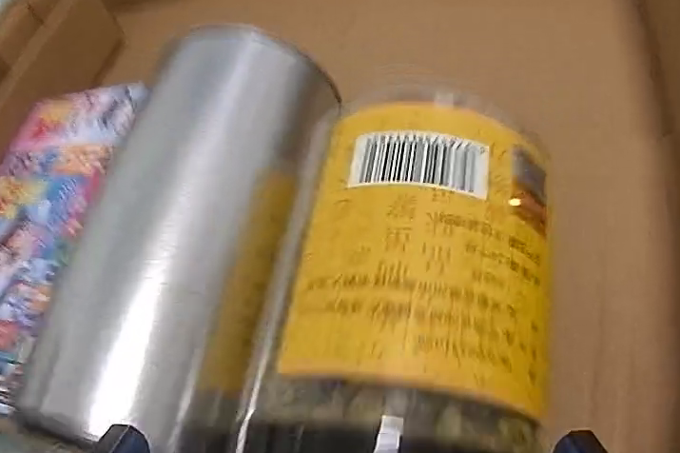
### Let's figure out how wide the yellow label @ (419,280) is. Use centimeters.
5.9 cm

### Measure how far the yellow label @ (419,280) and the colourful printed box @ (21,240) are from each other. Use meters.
0.202 m

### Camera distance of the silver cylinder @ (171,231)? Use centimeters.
15.9 cm

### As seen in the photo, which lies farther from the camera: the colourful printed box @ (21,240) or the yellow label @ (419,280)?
the colourful printed box

